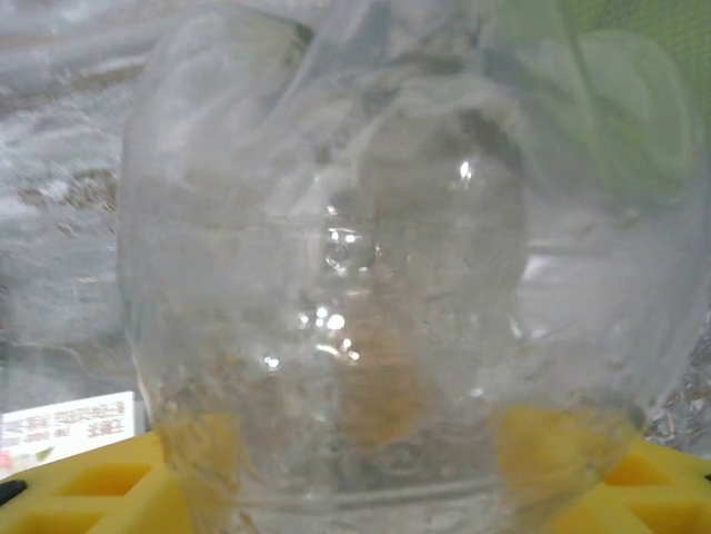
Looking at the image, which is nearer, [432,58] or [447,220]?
[447,220]

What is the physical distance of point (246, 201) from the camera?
0.792 ft

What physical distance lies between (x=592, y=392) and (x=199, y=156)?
0.247 meters

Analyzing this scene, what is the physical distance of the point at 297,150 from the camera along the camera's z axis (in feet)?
0.827

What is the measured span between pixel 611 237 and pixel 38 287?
31.3 centimetres

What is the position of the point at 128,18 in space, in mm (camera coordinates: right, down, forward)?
(-157, -171, 295)

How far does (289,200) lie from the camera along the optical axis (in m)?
0.242

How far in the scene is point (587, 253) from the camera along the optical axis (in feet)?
0.749

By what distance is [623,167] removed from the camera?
0.239 meters

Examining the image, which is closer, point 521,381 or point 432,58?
point 521,381

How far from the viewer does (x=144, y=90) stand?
0.903ft

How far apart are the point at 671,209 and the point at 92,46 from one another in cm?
37.2

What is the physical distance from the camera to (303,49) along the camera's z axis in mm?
280

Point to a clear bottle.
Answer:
(356, 278)

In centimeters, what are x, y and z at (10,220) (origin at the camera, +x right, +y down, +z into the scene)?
(-20.2, -2.7, 25.0)

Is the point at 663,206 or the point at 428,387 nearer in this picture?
the point at 428,387

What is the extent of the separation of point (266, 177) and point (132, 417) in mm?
140

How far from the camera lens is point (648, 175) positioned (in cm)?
23.8
